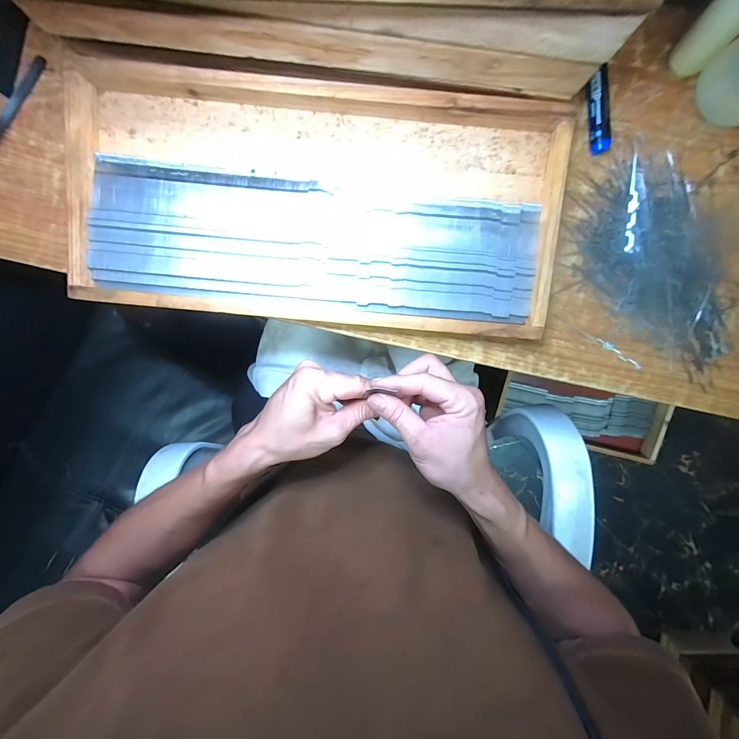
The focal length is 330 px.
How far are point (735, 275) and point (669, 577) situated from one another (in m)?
1.369

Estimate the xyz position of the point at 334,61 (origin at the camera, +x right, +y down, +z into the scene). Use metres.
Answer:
(-0.028, -0.246, 0.264)

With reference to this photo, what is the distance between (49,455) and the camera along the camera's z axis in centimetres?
87.9

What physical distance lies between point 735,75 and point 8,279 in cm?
105.4

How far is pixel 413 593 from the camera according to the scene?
8.98 inches

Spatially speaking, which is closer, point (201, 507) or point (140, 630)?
point (140, 630)

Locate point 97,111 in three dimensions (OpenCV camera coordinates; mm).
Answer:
(-242, -230, 293)

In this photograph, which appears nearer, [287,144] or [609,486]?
[287,144]

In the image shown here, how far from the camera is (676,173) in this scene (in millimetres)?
306

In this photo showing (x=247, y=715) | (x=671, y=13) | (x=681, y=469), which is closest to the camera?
(x=247, y=715)

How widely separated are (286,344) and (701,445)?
1.385 m

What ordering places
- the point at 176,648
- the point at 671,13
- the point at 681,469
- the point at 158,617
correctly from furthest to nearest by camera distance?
the point at 681,469, the point at 671,13, the point at 158,617, the point at 176,648

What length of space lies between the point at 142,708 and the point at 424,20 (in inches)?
17.02

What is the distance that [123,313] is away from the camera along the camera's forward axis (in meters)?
0.691

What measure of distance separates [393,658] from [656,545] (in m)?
1.439

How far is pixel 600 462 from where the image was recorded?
1089 mm

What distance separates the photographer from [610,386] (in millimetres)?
332

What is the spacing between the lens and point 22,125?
301mm

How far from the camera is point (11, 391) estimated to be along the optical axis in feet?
2.433

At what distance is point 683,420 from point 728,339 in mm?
1015

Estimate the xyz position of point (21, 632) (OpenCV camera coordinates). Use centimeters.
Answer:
(-23.9, 18.1, 22.7)

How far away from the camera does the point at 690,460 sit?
43.30 inches

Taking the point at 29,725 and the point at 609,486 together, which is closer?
the point at 29,725
